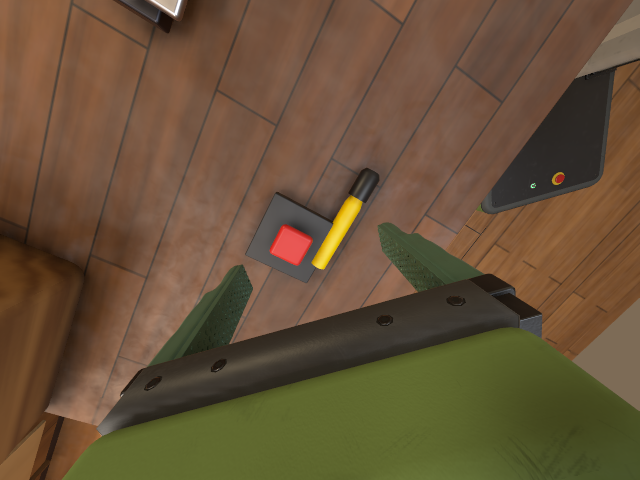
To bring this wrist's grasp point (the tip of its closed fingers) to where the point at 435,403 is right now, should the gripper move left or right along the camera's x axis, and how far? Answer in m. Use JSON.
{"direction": "right", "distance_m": 0.026}

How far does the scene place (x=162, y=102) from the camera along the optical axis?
0.275 m

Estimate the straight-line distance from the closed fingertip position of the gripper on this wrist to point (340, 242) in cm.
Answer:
16.2

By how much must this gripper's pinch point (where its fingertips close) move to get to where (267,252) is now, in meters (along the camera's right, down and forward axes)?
(-0.069, 0.003, 0.138)

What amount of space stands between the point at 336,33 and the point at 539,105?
277mm

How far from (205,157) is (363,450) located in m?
0.334

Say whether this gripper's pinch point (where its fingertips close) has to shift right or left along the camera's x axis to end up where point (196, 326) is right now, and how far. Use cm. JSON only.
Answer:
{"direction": "left", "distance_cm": 5.6}

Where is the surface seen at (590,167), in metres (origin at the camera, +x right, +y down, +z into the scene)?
(1.049, -0.281, 0.884)

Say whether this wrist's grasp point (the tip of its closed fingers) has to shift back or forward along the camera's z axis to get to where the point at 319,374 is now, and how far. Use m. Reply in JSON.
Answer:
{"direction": "back", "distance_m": 0.128}

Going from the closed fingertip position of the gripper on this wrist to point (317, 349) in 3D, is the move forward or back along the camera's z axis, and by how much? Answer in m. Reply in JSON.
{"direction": "back", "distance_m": 0.123}

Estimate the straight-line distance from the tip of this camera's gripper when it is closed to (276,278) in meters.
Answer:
0.188

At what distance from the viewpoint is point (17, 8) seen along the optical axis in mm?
242

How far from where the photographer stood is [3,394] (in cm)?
27.5

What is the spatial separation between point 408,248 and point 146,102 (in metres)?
0.342

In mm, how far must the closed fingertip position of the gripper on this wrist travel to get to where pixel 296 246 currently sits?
117

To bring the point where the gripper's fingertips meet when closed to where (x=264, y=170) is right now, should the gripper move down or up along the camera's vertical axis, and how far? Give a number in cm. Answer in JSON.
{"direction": "up", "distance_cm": 10.8}

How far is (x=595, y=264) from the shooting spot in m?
1.341

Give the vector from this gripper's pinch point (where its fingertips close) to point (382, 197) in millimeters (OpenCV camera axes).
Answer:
(94, -75, 140)

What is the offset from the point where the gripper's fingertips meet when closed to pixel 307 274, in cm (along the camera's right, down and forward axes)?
(-1.3, 3.6, 15.2)

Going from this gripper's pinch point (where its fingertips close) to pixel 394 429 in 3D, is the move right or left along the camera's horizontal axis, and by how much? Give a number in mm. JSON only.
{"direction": "right", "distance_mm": 18}
